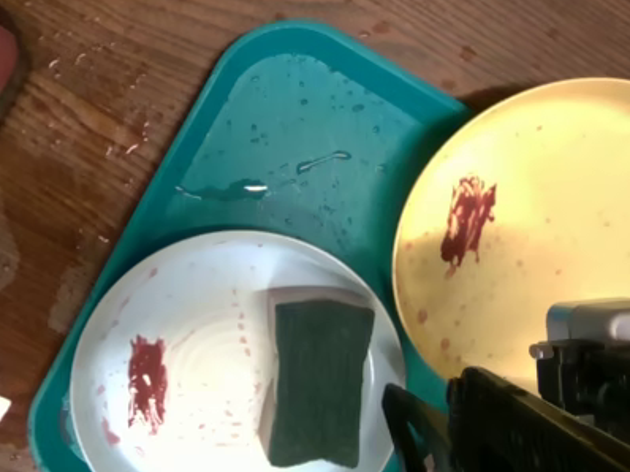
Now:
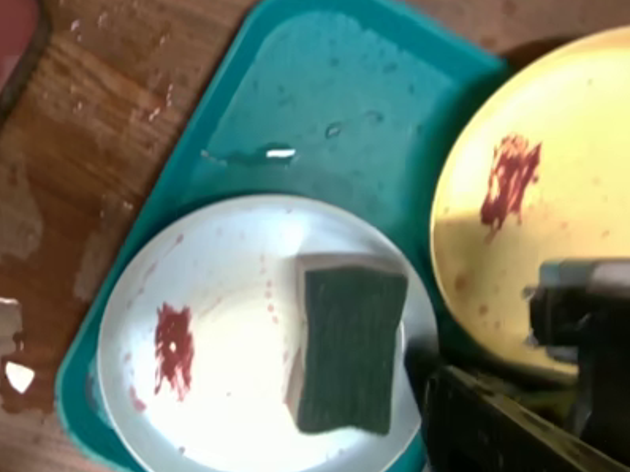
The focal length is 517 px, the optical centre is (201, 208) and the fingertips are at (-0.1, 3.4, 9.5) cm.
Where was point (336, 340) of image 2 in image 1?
[307, 373]
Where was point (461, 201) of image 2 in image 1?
[422, 238]
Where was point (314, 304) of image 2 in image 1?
[284, 337]
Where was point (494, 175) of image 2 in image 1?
[453, 213]
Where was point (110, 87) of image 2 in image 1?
[87, 124]
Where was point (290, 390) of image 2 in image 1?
[262, 422]
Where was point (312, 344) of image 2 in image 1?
[283, 376]
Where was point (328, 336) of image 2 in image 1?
[299, 369]
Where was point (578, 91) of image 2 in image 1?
[530, 136]
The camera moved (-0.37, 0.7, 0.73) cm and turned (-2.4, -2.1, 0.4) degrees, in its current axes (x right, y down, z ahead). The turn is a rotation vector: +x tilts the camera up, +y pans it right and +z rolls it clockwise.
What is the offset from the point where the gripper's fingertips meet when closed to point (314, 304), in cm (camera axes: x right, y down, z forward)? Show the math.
Match in image 1: (284, 337)
Lens distortion: small
Without the rotation = (284, 337) rotated by (2.4, 2.1, -0.4) degrees = (304, 314)
Shift in x = 304 - 314 = -10 px
Pixels from centre = 304 - 201 = 103 px
Depth = (focal length * move right - pixels from centre * move ahead) / shift = (517 * (-0.37) - 103 * 0.73) / (-10) = (-191.29 - 75.19) / (-10) = -266.48 / (-10) = 26.6 cm
Right of the camera = (x - centre x) * depth / focal length = (314 - 201) * 26.6 / 517 = 5.8 cm
Down from the camera = (y - centre y) * depth / focal length = (304 - 208) * 26.6 / 517 = 4.9 cm
From the fingertips = (right, down, depth) - fingertips = (5.8, 4.9, 26.6) - (-0.1, 3.4, 9.5) = (5.9, 1.5, 17.1) cm
Would the fingertips close on that exact spot? no
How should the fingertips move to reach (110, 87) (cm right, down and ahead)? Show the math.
Match in image 1: (87, 124)
Lens distortion: small
Without the rotation = (87, 124) rotated by (2.4, 2.1, -0.4) degrees = (105, 103)
Shift in y = 103 - 87 = 16 px
Pixels from centre = 103 - 208 = -105 px
Depth = (focal length * move down - pixels from centre * move ahead) / shift = (517 * 0.7 - (-105) * 0.73) / 16 = (361.9 - (-76.65)) / 16 = 438.55 / 16 = 27.4 cm
Right of the camera = (x - centre x) * depth / focal length = (110 - 201) * 27.4 / 517 = -4.8 cm
Down from the camera = (y - centre y) * depth / focal length = (87 - 208) * 27.4 / 517 = -6.4 cm
From the fingertips = (right, down, depth) - fingertips = (-4.8, -6.4, 27.4) - (-0.1, 3.4, 9.5) = (-4.7, -9.8, 17.9) cm
Would the fingertips close on that exact spot? no
